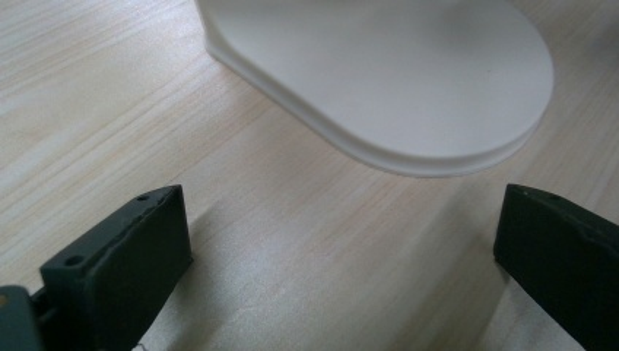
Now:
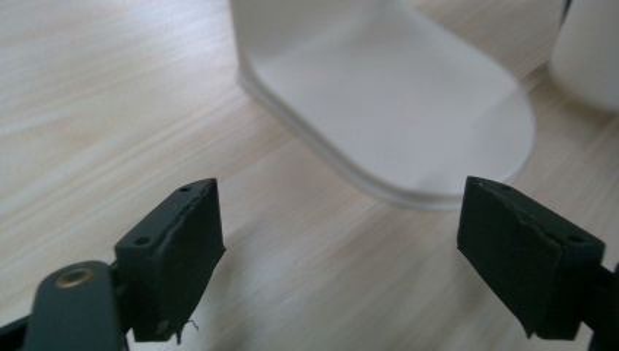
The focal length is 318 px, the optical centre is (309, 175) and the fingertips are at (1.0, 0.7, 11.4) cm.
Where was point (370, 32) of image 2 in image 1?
out of view
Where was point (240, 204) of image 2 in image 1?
[218, 187]
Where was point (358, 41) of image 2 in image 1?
out of view
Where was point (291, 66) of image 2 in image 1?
[262, 24]
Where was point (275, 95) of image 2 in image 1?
[247, 61]
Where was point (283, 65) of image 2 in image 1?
[253, 25]
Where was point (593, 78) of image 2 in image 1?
out of view
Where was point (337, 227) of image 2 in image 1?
[330, 202]
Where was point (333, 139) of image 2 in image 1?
[318, 103]
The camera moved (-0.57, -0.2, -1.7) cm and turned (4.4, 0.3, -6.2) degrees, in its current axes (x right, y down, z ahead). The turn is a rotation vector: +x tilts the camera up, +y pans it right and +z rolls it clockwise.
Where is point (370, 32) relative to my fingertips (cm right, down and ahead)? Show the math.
Same point in image 1: out of view, so can't triangulate
Estimated depth: about 18.0 cm
Right of the camera = (x - centre x) * depth / focal length = (370 - 309) * 18.0 / 318 = 3.5 cm
Down from the camera = (y - centre y) * depth / focal length = (32 - 175) * 18.0 / 318 = -8.1 cm
From the fingertips = (right, down, depth) - fingertips = (3.5, -8.1, 18.0) - (1.0, 0.7, 11.4) = (2.5, -8.8, 6.6) cm
If I closed now, would that point be between the fingertips? no
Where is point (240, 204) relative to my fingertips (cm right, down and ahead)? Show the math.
Same point in image 1: (218, 187)
Lens distortion: small
Without the rotation = (218, 187) rotated by (-4.4, -0.3, 6.2) degrees = (214, 201)
Disparity in x = 214 - 240 = -26 px
Pixels from centre = 214 - 309 = -95 px
Depth = (focal length * move right - pixels from centre * move ahead) / disparity = (318 * (-0.57) - (-95) * (-1.7)) / (-26) = (-181.26 - 161.5) / (-26) = -342.76 / (-26) = 13.2 cm
Right of the camera = (x - centre x) * depth / focal length = (240 - 309) * 13.2 / 318 = -2.9 cm
Down from the camera = (y - centre y) * depth / focal length = (204 - 175) * 13.2 / 318 = 1.2 cm
From the fingertips = (right, down, depth) - fingertips = (-2.9, 1.2, 13.2) - (1.0, 0.7, 11.4) = (-3.9, 0.5, 1.8) cm
If I closed now, would that point be between the fingertips? no
